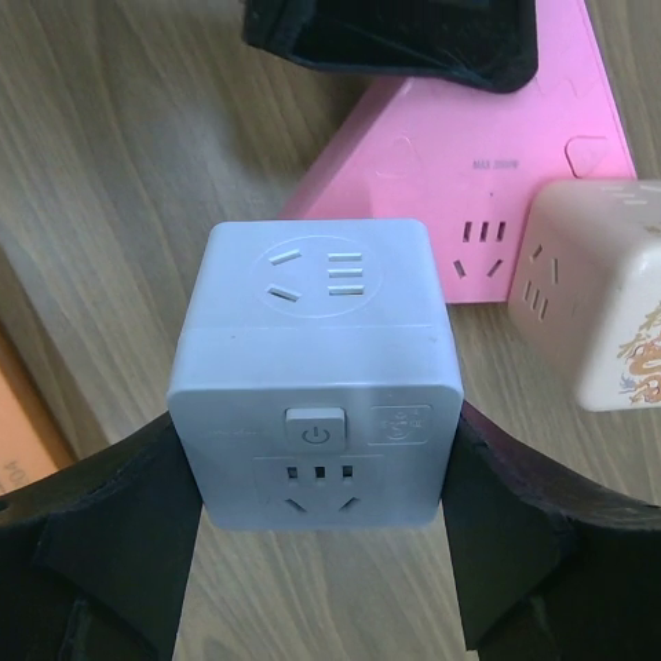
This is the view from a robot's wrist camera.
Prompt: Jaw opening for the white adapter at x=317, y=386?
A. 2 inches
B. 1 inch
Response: A

